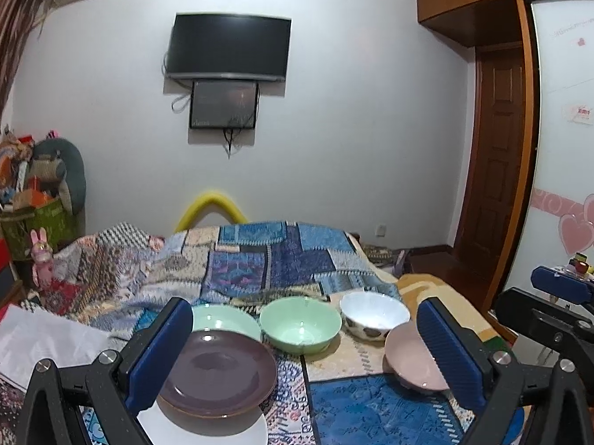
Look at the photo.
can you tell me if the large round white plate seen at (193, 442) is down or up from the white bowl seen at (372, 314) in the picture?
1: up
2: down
2
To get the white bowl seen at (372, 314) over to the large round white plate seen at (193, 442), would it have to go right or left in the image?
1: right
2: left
2
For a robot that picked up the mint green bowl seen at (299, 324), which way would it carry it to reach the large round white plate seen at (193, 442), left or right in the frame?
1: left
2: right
1
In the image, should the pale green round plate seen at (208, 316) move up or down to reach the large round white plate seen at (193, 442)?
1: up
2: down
2
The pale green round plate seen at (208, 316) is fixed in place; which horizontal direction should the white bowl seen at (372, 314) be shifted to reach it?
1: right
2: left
2
